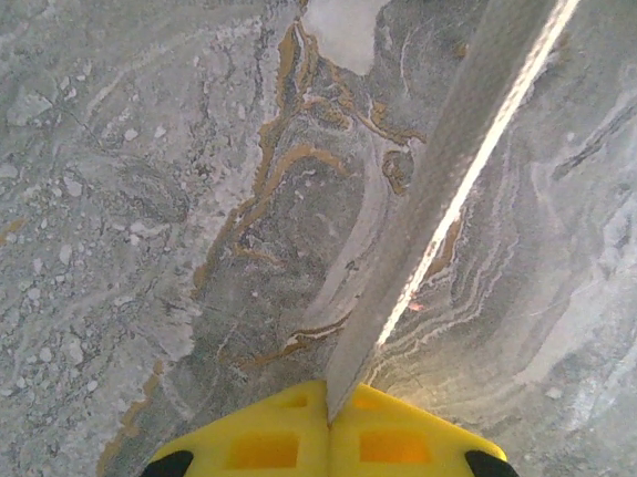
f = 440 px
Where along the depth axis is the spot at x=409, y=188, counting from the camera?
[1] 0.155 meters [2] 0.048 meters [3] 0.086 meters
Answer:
[3]
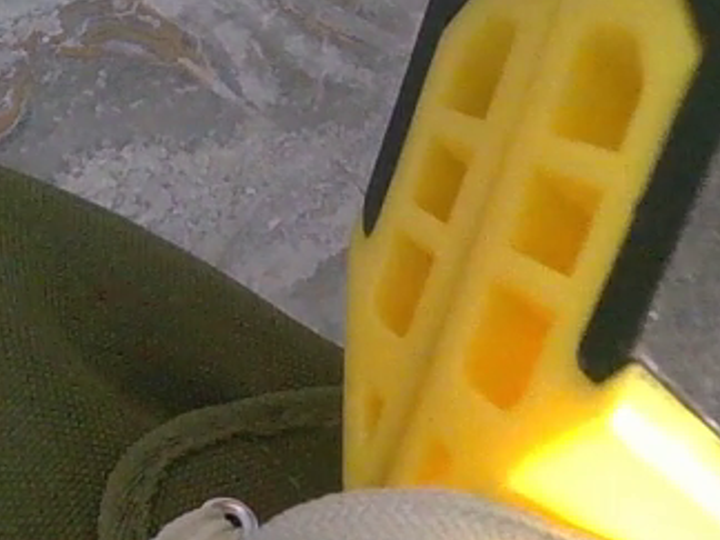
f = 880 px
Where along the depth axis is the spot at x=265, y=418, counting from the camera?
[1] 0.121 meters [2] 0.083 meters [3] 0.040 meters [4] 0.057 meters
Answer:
[1]
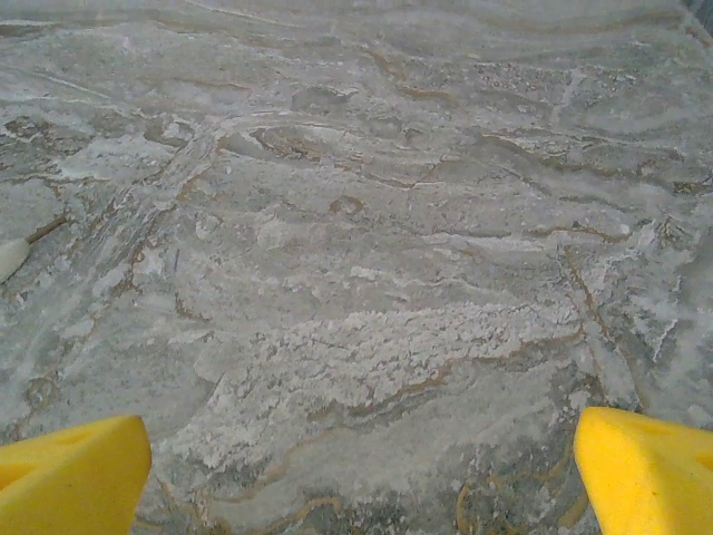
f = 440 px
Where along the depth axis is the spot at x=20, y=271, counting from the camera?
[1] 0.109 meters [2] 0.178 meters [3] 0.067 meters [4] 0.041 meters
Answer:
[2]
